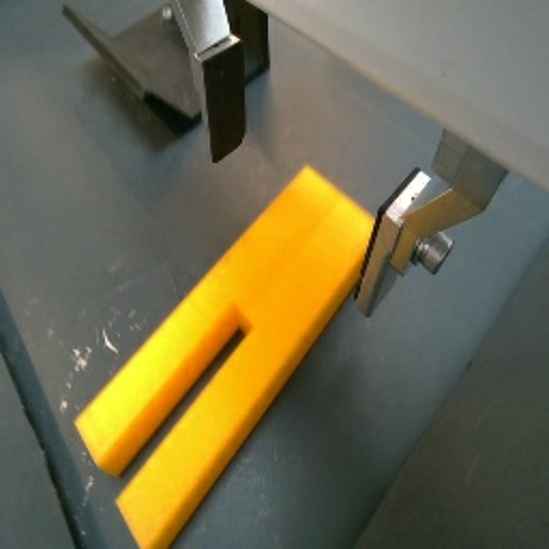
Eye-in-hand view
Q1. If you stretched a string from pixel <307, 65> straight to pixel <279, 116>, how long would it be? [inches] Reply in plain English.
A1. My estimate is 2.1 inches.

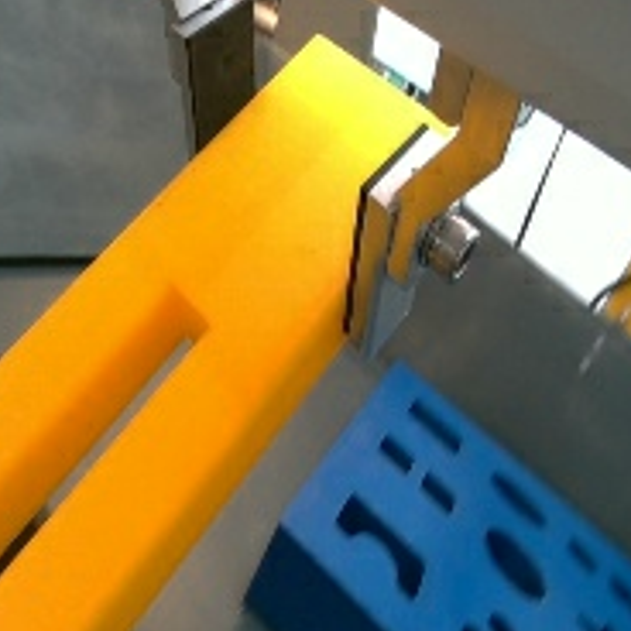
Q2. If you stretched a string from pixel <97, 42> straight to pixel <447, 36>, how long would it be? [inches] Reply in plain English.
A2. My estimate is 18.7 inches.

